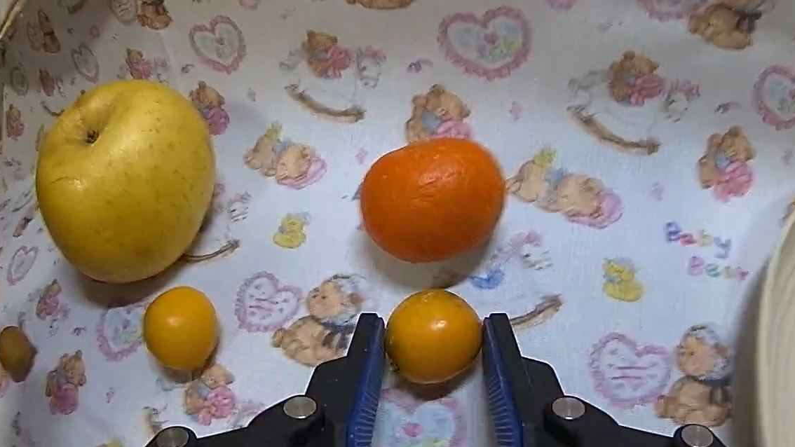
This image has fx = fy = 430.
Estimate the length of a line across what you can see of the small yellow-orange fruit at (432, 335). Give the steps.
Actual size ≈ 2.8 cm
Endpoints: (411, 295), (455, 378)
Size in the image = sqrt((455 - 411)^2 + (378 - 295)^2) = 94 px
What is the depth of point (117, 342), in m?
0.144
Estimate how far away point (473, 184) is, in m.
0.134
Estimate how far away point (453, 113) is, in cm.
18.4
